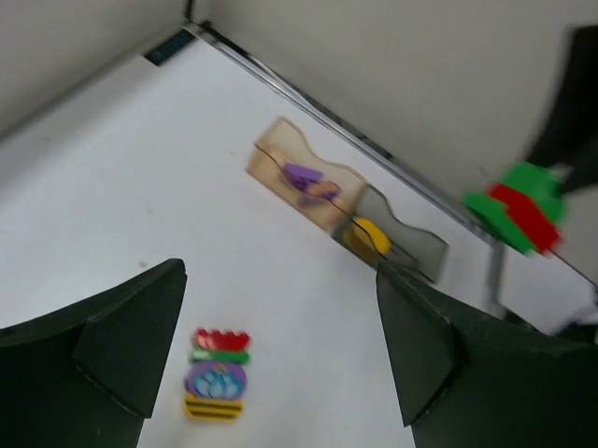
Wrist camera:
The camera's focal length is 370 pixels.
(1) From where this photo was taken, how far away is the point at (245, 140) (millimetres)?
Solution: That's 579 millimetres.
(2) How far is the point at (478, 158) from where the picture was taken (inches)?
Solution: It's about 26.9 inches away.
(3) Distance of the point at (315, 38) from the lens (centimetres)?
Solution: About 65.6 centimetres from the camera.
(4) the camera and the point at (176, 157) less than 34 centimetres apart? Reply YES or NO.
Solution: NO
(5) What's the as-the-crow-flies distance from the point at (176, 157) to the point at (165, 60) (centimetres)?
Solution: That's roughly 18.8 centimetres.
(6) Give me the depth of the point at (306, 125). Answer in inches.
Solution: 25.5 inches or so.
